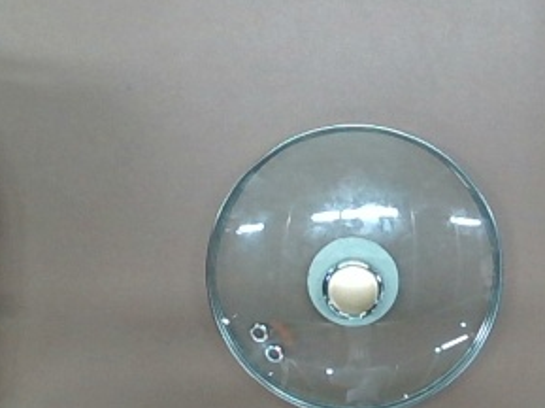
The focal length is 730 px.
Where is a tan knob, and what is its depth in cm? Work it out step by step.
Location: (351, 289)
Opposite edges: (334, 271), (372, 308)
Size in the image = sqrt((372 - 334)^2 + (308 - 271)^2) = 53 px
Physical size ≈ 4.0 cm
Depth = focal length * physical size / size in the image = 730 * 4.0 / 53 = 55.1 cm
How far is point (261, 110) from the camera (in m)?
0.587
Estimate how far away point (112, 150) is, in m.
0.593
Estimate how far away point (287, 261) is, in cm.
59.6
